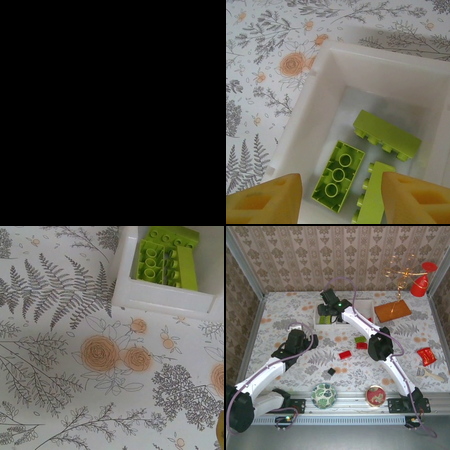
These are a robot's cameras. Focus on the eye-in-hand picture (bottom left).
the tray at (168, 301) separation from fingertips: 17 centimetres
